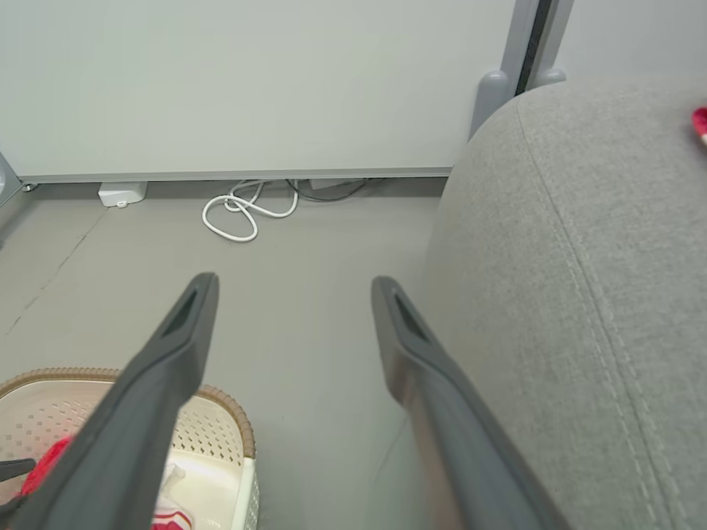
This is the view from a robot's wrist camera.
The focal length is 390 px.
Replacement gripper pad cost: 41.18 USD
**What's the distance to pixel [11, 365] from the camera position?**
517 millimeters

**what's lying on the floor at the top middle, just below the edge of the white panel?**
It's a loosely looped white cable.

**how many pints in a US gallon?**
8 pints

**Estimate depth: the seat at [627, 302].**
174 millimeters

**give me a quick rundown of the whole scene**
Two dark grey gripper fingers reach over a plain grey floor, with a rounded grey upholstered piece of furniture on the right. A cream basket with some red and white items in it sits at the bottom left. White panels stand at the back, with cables on the floor below.

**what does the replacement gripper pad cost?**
The replacement gripper pad costs 41.18 USD.

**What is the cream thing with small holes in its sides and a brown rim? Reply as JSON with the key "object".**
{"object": "basket"}

